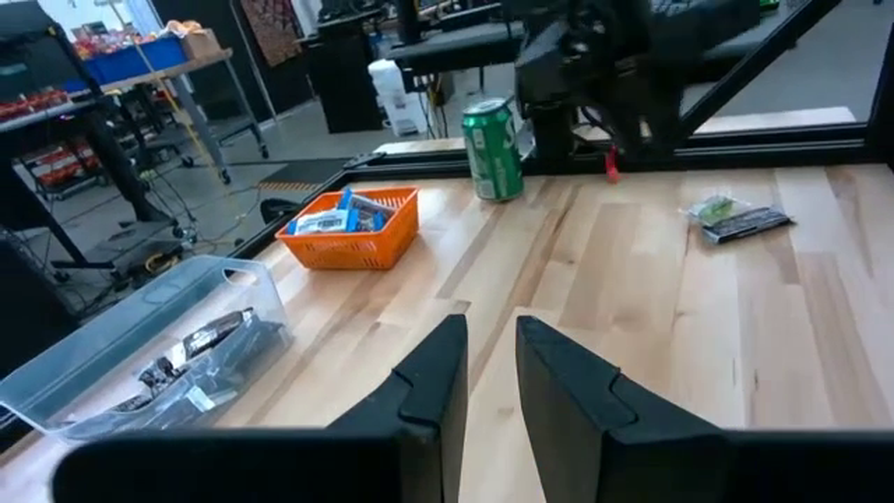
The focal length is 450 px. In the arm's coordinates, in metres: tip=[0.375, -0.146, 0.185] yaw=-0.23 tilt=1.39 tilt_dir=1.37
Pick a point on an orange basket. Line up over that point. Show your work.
Orange basket: pixel (327, 250)
Spot straight below the gripper: below the picture
Offset right in the picture ~ -0.184 m
Offset up in the picture ~ 0.373 m
Picture right, in the arm's axes = (cos(yaw), sin(yaw)) = (cos(-0.23), sin(-0.23)) = (0.974, -0.228)
Picture up, in the arm's axes = (-sin(yaw), cos(yaw)) = (0.228, 0.974)
Move = offset right * picture right + offset up * picture up = -0.184 * (0.974, -0.228) + 0.373 * (0.228, 0.974) = (-0.094, 0.405) m
Target = tip + move = (0.375, -0.146) + (-0.094, 0.405) = (0.281, 0.259) m
Length of the move = sqrt((-0.094)**2 + 0.405**2) = 0.416 m
Lined up already (within 0.02 m)? 0.416 >= 0.02, so no
